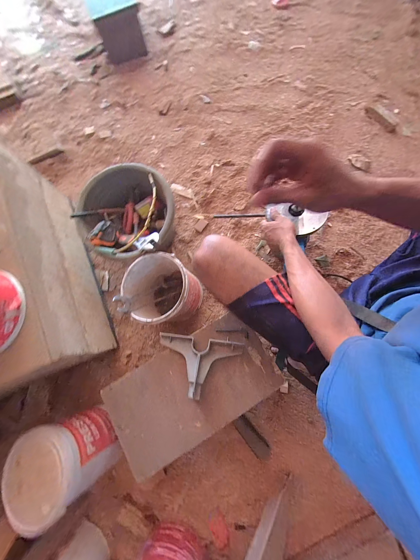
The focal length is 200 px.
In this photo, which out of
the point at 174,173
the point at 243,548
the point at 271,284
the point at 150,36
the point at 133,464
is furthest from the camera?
the point at 150,36

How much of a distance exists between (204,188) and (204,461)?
88.0 centimetres

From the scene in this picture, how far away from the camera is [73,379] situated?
657mm

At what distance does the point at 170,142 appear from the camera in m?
0.846

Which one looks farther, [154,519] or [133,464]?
[154,519]

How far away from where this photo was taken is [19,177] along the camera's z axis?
1.846 ft

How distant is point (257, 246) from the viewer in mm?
705

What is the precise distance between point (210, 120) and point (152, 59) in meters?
0.512

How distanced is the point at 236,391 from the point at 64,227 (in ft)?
2.333

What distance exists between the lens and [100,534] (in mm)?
574

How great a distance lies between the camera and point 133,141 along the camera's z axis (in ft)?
2.817

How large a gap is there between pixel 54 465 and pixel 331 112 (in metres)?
1.374

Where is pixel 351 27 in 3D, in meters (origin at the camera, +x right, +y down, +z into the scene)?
(0.635, -1.136, 0.912)

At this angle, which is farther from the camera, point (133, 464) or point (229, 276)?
point (133, 464)

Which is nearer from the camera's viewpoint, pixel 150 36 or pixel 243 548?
pixel 243 548

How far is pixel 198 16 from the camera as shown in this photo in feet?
3.510

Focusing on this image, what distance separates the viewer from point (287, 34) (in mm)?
942

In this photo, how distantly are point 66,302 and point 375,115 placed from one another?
4.127 feet

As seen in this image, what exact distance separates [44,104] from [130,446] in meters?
1.426

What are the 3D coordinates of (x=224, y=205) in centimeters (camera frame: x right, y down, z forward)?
(5.3, -27.7, 75.3)

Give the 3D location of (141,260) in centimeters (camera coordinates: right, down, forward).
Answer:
(-18.7, -5.2, 55.3)

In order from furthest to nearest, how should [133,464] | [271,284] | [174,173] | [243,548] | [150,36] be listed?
[150,36]
[174,173]
[243,548]
[133,464]
[271,284]

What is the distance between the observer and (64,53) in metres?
1.042
